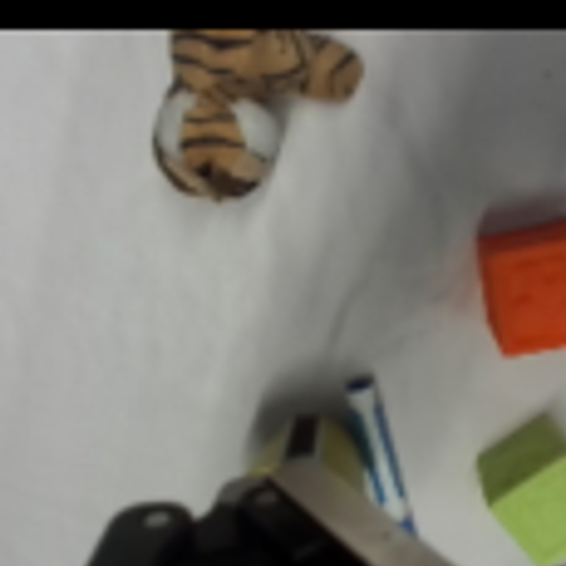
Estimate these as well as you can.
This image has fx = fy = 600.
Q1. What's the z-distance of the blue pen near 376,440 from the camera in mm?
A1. 361

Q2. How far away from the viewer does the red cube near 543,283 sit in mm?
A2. 288

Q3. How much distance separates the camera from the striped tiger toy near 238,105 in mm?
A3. 297

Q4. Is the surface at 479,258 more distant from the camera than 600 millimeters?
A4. No

